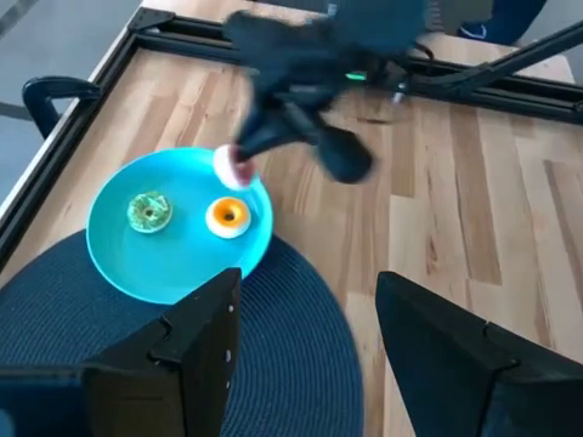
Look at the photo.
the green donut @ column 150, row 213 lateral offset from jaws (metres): left 0.16
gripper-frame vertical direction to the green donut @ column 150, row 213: down
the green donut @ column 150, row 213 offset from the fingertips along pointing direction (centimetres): 33
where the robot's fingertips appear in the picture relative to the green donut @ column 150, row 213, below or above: below
